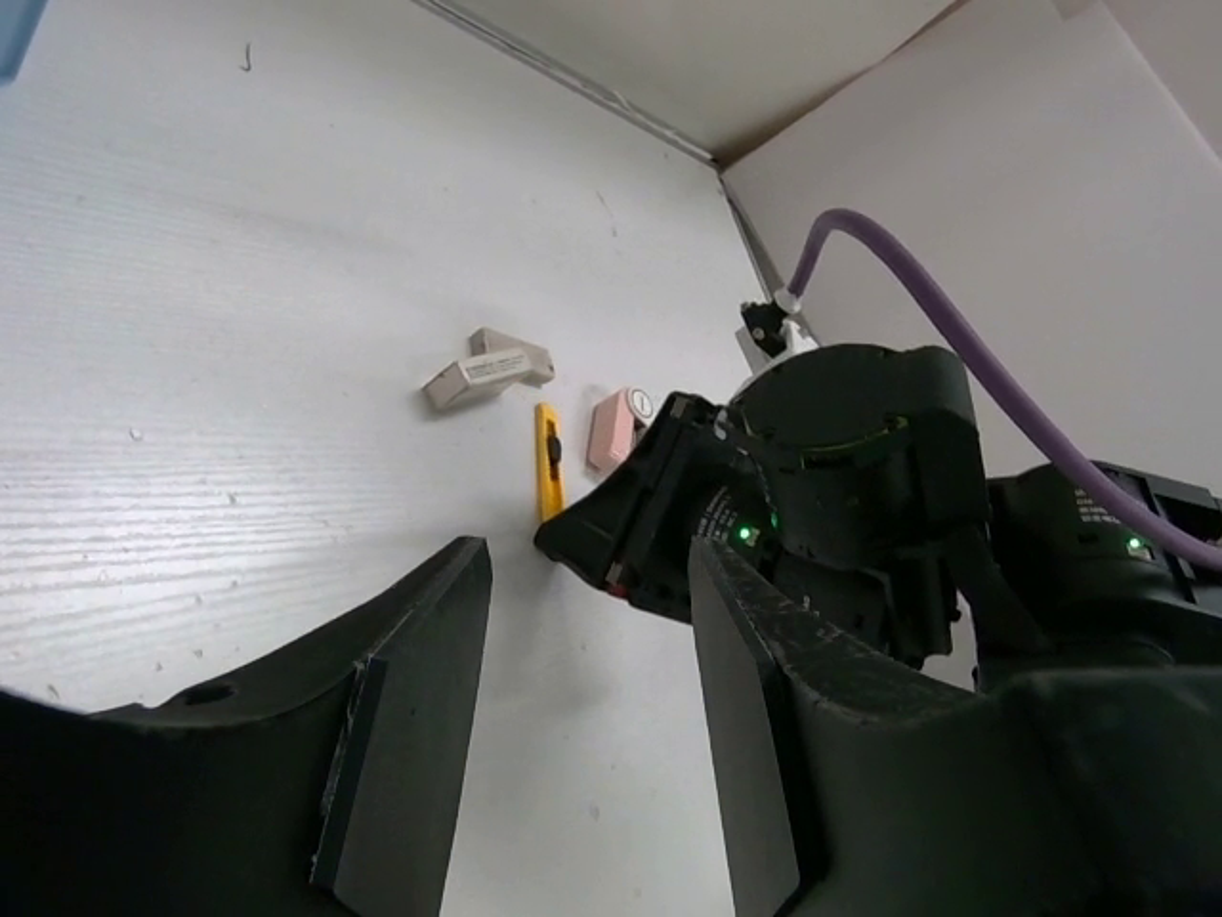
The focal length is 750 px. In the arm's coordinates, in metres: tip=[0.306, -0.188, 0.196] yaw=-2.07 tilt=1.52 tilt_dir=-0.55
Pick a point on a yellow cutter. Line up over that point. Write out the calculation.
Yellow cutter: pixel (545, 415)
Where the gripper would land: (210, 735)
Error right in the image ≈ 0.132 m
Error up in the image ≈ 0.214 m
Image right, in the arm's axes = (cos(yaw), sin(yaw)) = (cos(-2.07), sin(-2.07)) = (-0.479, -0.878)
Image up, in the arm's axes = (-sin(yaw), cos(yaw)) = (0.878, -0.479)
Move = error right * image right + error up * image up = 0.132 * (-0.479, -0.878) + 0.214 * (0.878, -0.479) = (0.125, -0.218) m
New position = tip + move = (0.306, -0.188) + (0.125, -0.218) = (0.431, -0.406) m
Length of the move = sqrt(0.125^2 + (-0.218)^2) = 0.251 m
Lined up already (within 0.02 m)? 0.251 >= 0.02, so no
